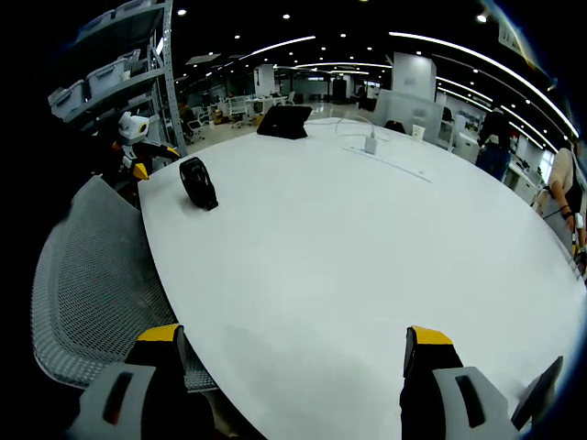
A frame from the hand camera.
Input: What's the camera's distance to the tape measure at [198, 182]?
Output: 31.4 centimeters
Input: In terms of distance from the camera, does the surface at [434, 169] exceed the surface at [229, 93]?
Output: No
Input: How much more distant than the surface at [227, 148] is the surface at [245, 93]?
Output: 363.5 centimeters
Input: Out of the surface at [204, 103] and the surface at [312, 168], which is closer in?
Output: The surface at [312, 168]
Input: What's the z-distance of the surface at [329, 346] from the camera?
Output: 15.9 centimeters
